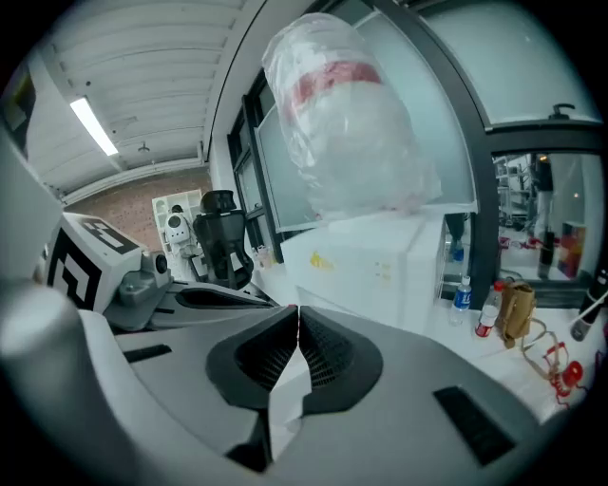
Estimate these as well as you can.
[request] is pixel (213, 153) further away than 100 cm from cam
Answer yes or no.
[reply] yes
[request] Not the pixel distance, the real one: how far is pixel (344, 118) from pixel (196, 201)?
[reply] 332 cm
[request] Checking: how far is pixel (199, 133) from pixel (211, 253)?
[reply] 268 cm
